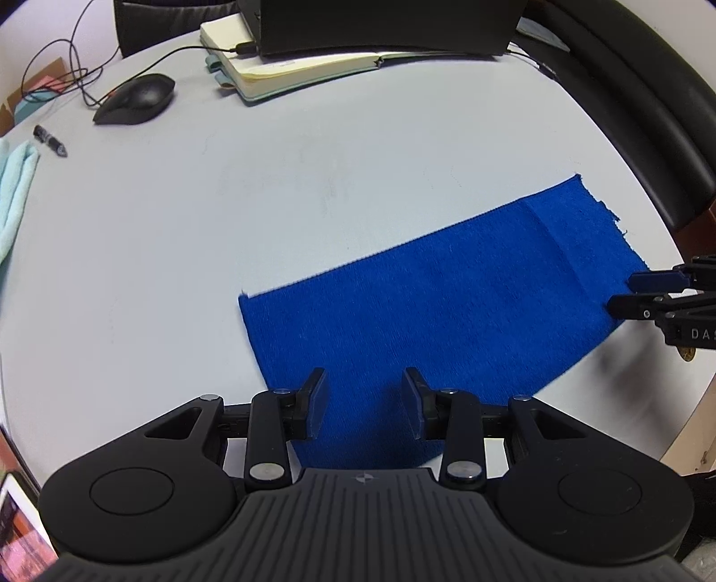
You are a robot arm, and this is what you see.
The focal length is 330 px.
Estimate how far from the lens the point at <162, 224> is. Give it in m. 0.213 m.
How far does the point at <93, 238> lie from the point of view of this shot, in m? 0.202 m.
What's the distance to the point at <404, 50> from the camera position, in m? 0.299 m.
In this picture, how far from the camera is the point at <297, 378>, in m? 0.185 m.
